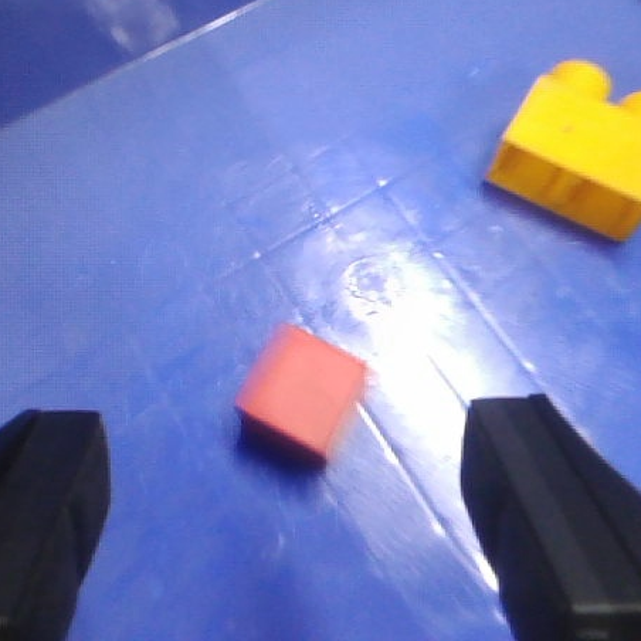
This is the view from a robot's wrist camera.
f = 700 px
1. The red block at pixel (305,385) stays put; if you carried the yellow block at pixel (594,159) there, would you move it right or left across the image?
left
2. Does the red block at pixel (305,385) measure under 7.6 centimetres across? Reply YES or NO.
YES
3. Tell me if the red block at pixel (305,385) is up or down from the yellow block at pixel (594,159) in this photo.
down
